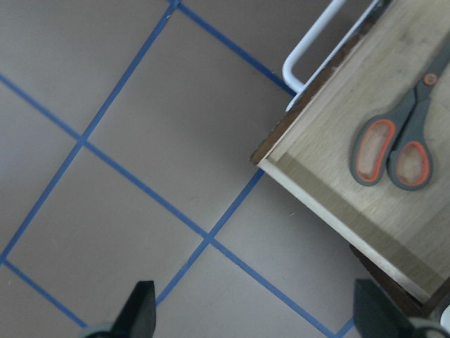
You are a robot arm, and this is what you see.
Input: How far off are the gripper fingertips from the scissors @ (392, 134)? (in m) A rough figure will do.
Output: Roughly 0.24 m.
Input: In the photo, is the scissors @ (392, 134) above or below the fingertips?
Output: Above.
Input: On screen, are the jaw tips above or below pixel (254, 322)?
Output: Above.
